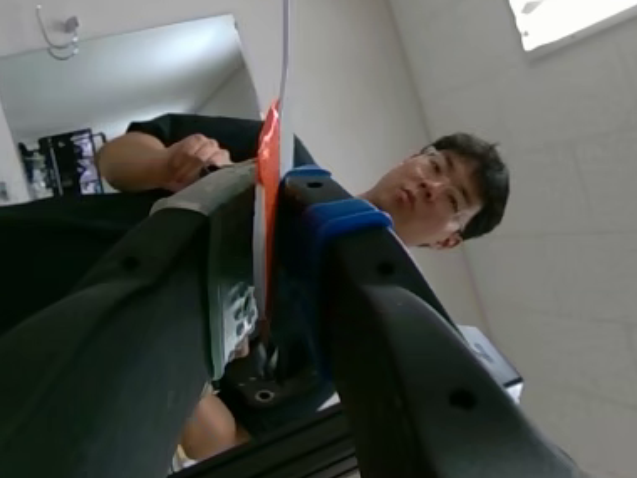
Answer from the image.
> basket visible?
no
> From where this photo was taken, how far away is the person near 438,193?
101 cm
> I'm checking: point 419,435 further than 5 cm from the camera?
yes
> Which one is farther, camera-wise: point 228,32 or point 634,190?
point 228,32
